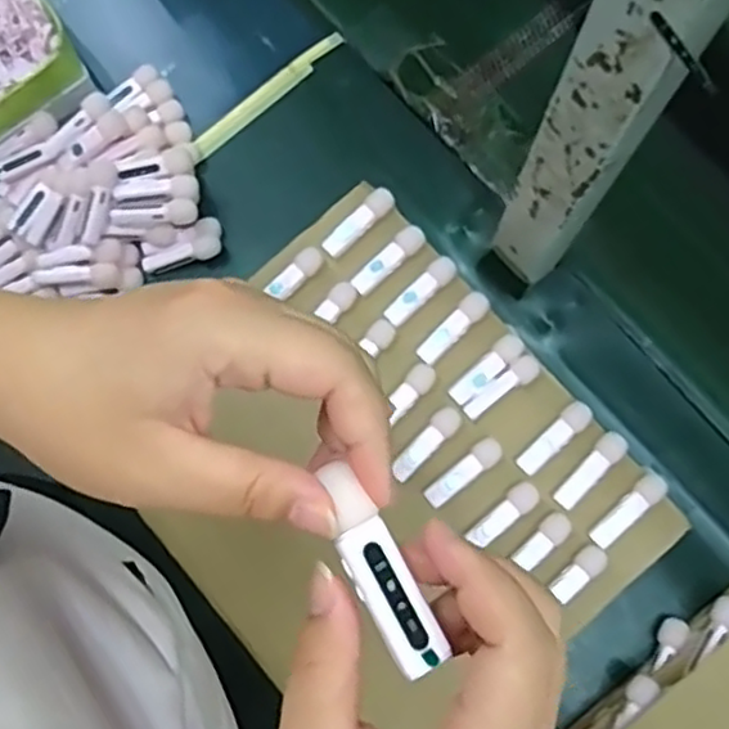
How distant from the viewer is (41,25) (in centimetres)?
63.6

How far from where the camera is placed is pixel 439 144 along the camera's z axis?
0.66 meters

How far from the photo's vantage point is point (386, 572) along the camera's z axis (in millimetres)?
231

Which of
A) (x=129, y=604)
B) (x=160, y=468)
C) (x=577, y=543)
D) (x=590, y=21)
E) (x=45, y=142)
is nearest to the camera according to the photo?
(x=160, y=468)

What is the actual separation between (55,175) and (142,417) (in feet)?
1.57

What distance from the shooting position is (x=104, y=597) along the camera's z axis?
352mm

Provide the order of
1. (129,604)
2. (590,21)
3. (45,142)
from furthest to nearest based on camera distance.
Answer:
1. (45,142)
2. (129,604)
3. (590,21)

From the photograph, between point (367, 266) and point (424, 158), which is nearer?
point (367, 266)

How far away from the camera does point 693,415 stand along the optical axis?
0.59m

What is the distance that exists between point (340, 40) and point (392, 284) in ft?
0.76

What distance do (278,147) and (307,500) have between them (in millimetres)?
498

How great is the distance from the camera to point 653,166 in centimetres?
75.6

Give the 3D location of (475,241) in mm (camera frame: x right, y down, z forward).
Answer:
(86, -96, 622)

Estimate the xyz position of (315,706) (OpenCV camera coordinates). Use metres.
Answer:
(-0.014, 0.096, 0.223)

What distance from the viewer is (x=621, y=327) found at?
2.005 feet

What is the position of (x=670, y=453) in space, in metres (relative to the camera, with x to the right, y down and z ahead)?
(0.227, 0.066, 0.600)

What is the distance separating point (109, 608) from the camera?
35.0 cm

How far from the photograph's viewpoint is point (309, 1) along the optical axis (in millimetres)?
699

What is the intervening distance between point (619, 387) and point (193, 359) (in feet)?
1.50

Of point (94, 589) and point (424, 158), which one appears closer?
point (94, 589)

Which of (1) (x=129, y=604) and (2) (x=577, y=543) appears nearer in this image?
(1) (x=129, y=604)

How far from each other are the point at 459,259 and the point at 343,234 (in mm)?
95

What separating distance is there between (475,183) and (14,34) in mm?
387
